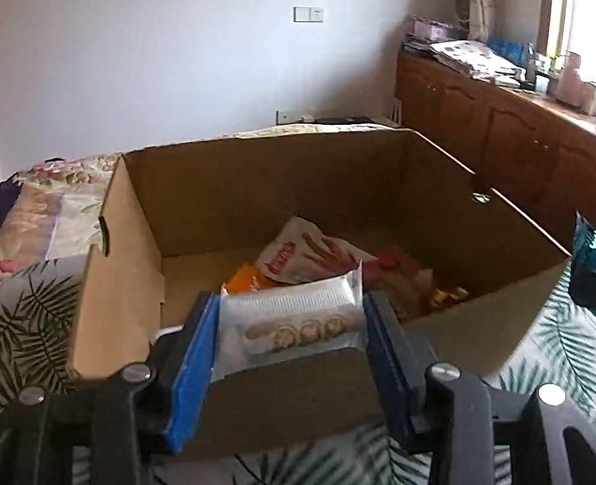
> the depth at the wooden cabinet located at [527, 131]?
127.9 cm
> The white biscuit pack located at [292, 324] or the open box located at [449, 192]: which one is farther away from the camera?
the open box
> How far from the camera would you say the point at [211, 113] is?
196.2 cm
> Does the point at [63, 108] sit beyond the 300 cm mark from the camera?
no
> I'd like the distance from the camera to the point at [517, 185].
141.5 cm
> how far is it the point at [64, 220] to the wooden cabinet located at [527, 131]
168.7 cm
